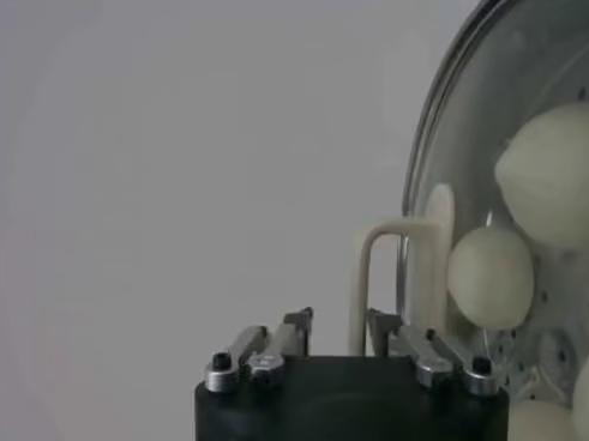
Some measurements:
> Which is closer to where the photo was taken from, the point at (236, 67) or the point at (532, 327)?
the point at (532, 327)
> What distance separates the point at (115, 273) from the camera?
approximately 19.7 in
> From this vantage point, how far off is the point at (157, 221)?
approximately 19.2 in
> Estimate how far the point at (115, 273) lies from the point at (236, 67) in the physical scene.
approximately 11.3 in
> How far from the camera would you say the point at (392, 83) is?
approximately 17.5 in
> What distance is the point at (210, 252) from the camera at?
approximately 19.2 in
